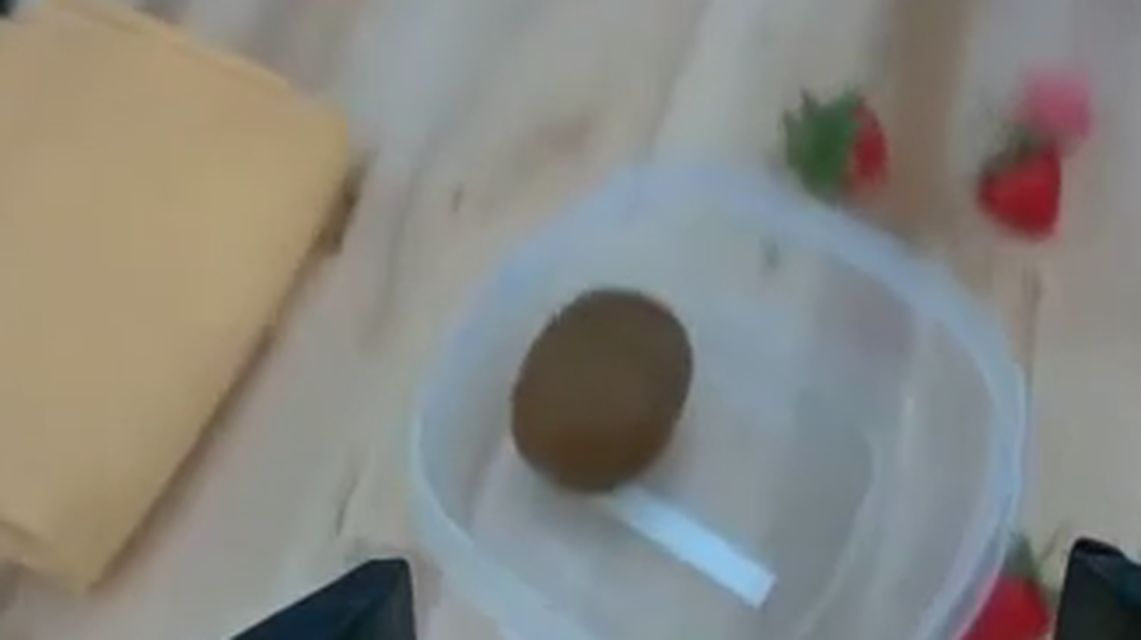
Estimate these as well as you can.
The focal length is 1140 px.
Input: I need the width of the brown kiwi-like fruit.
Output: 4.9 cm
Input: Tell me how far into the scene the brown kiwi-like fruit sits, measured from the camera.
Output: 33.3 cm
